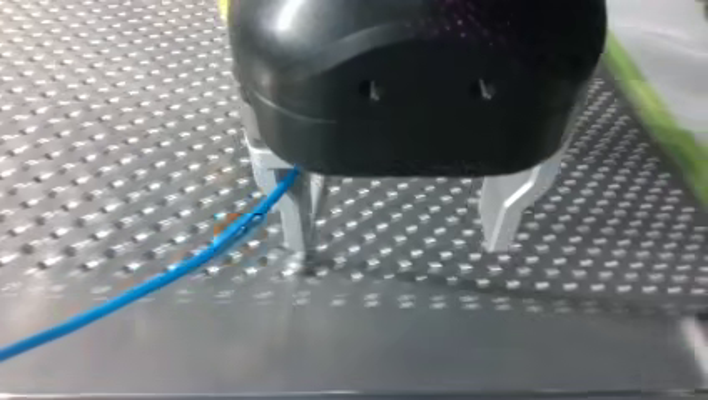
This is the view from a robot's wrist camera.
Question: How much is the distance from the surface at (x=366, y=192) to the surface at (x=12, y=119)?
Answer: That's roughly 230 millimeters.

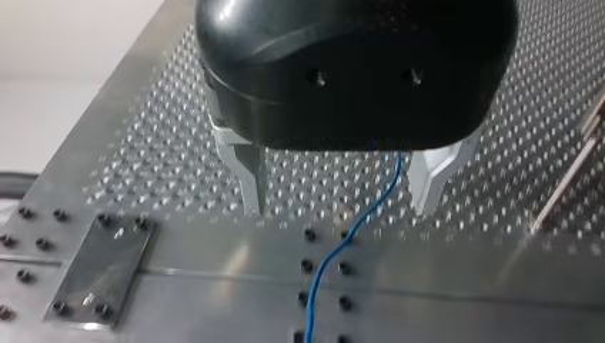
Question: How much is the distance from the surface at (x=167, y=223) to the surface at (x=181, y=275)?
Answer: That's roughly 55 millimeters.

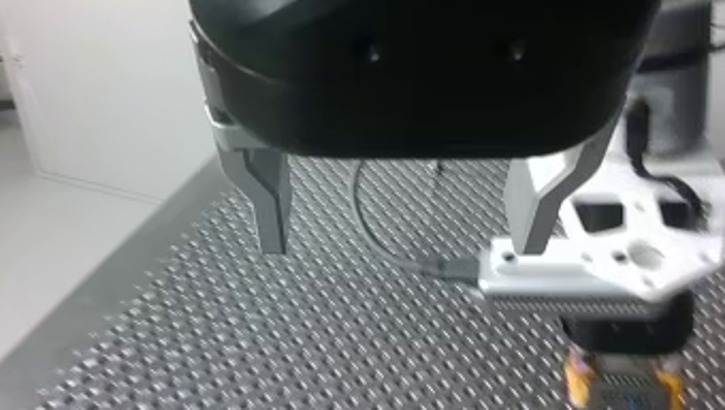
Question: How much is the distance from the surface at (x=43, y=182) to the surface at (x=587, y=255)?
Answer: That's roughly 1923 millimeters.

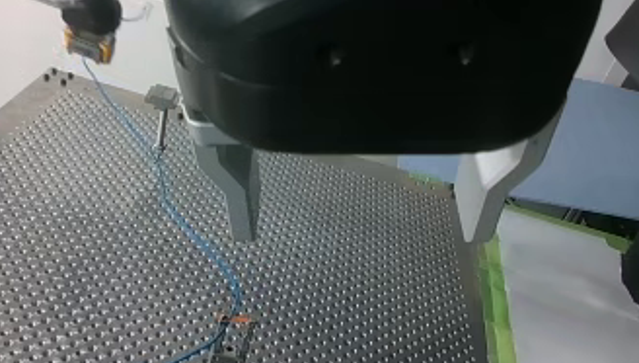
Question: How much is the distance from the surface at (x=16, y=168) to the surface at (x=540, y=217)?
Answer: That's roughly 911 millimeters.

